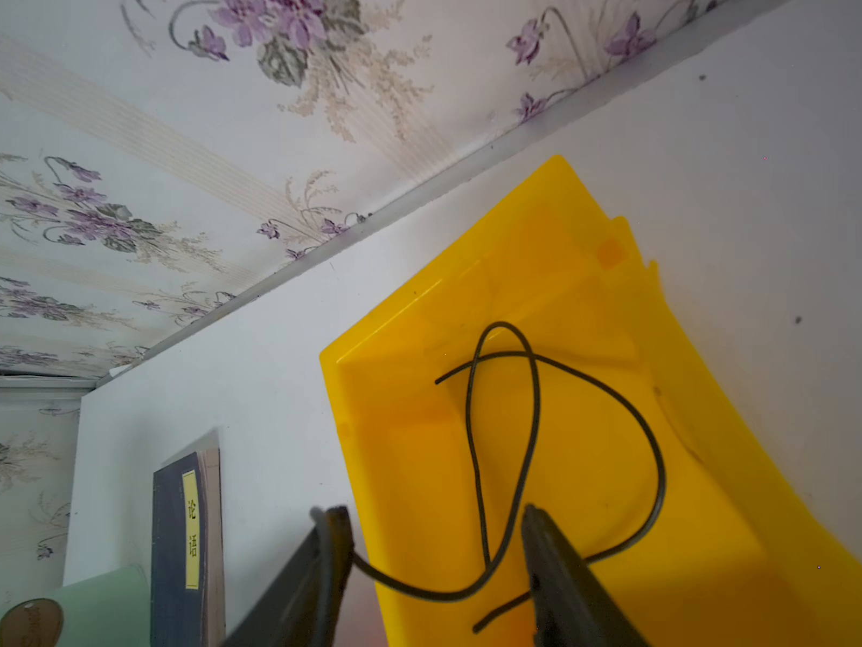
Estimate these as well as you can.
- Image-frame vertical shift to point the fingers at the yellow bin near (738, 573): down
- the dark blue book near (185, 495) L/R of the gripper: left
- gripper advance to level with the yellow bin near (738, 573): 1.6 cm
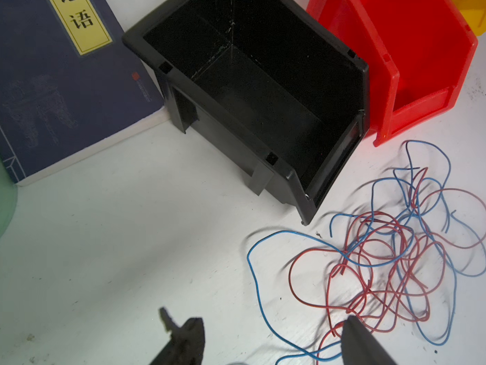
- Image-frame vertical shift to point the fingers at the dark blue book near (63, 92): up
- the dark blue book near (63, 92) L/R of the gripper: left
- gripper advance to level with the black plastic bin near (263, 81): 21.4 cm
